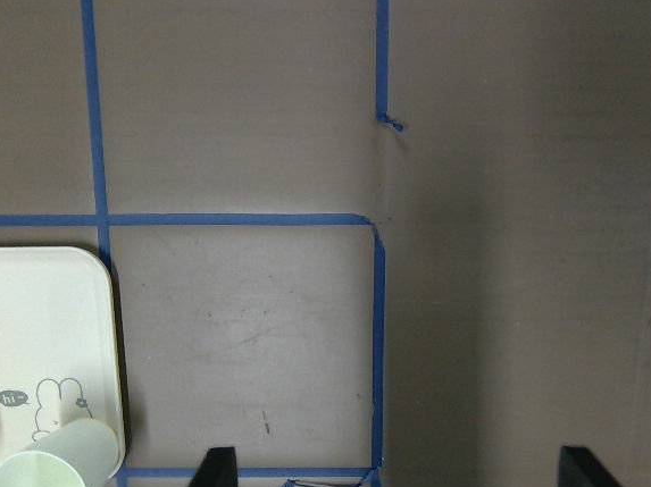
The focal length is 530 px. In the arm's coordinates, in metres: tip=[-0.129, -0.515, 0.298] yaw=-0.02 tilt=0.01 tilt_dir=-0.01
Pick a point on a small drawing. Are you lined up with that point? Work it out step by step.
Small drawing: pixel (61, 402)
Going straight down, the gripper lands at: (374, 293)
Gap right in the picture ~ -0.287 m
Gap up in the picture ~ -0.096 m
Picture right, in the arm's axes = (cos(yaw), sin(yaw)) = (cos(-0.02), sin(-0.02)) = (1.000, -0.020)
Picture up, in the arm's axes = (-sin(yaw), cos(yaw)) = (0.020, 1.000)
Move = gap right * picture right + gap up * picture up = -0.287 * (1.000, -0.020) + (-0.096) * (0.020, 1.000) = (-0.289, -0.090) m
Target = tip + move = (-0.129, -0.515) + (-0.289, -0.090) = (-0.418, -0.605) m
Length of the move = sqrt((-0.289)**2 + (-0.090)**2) = 0.303 m
Lined up (within 0.02 m)? 0.303 >= 0.02, so no
